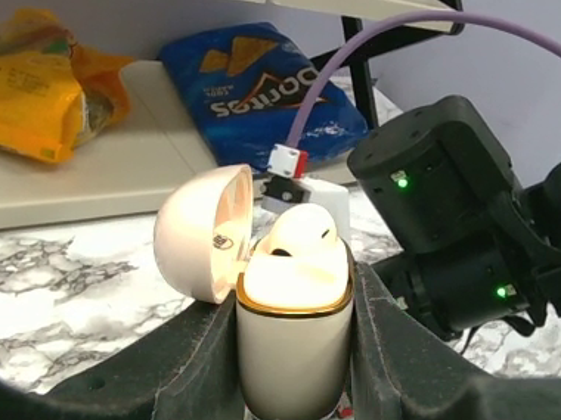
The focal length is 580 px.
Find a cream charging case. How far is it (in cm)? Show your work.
Position in the image: (297, 296)
Endpoints: (200, 175), (342, 393)
Span in pixels = sqrt((342 - 200)**2 + (393 - 175)**2) = 260 px
Actual span ~ 5.0 cm
Distance from the camera = focal length * actual span / span in pixels = 580 * 5.0 / 260 = 11.2 cm
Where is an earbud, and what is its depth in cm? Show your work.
Position in the image: (303, 230)
Endpoints: (265, 239), (334, 222)
Span in pixels = sqrt((334 - 265)**2 + (239 - 222)**2) = 71 px
Actual span ~ 1.6 cm
Distance from the camera = focal length * actual span / span in pixels = 580 * 1.6 / 71 = 13.1 cm
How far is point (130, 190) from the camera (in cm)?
50.4
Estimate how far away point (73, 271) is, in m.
0.447
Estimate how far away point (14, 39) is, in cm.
48.6
